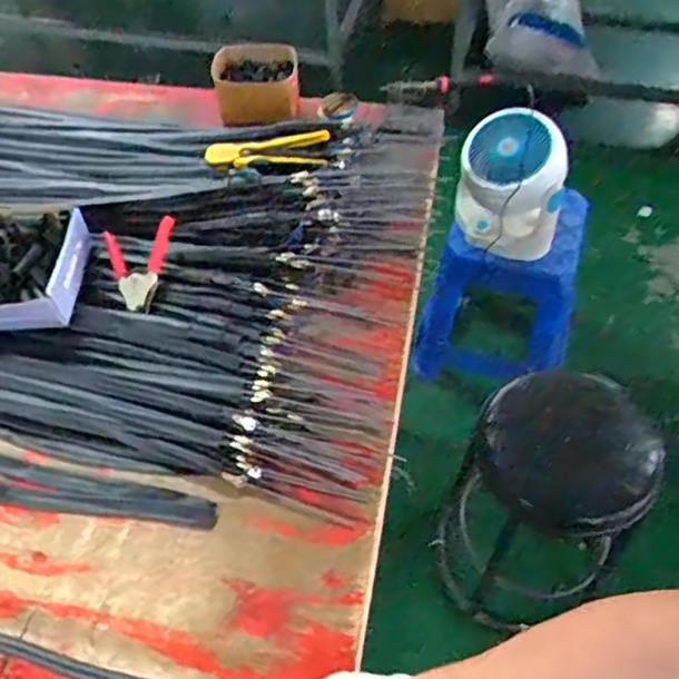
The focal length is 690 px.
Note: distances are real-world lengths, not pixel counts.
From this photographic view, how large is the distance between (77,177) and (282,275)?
17.22 inches

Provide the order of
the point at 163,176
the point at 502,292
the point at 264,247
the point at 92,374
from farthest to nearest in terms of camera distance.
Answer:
the point at 502,292, the point at 163,176, the point at 264,247, the point at 92,374

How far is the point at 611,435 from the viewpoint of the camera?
109.3 centimetres

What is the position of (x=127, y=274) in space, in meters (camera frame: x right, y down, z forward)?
(-0.318, -0.098, 1.029)

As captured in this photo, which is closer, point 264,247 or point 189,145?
point 264,247

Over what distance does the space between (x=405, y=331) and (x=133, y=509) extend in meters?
0.441

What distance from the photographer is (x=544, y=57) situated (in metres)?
2.110

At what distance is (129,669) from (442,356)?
1.053 m

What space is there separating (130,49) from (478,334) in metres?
1.889

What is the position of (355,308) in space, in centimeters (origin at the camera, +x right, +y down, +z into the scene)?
(2.4, -4.5, 101.8)

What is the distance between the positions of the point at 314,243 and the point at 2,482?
1.771 ft

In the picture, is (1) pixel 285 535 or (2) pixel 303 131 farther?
(2) pixel 303 131

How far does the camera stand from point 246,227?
3.433 feet

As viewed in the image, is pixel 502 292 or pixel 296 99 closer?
pixel 296 99

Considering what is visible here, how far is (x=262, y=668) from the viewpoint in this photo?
74.9 cm

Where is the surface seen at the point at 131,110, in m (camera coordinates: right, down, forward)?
(-0.429, -0.473, 1.419)

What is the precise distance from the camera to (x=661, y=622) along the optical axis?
1.593 ft

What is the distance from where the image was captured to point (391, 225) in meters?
1.055

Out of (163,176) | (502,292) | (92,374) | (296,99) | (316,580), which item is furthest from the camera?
(502,292)

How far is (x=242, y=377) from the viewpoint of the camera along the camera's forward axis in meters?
0.914

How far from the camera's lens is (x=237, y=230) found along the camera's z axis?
1045 mm

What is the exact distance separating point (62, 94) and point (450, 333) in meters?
0.972

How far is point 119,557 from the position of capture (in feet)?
2.705
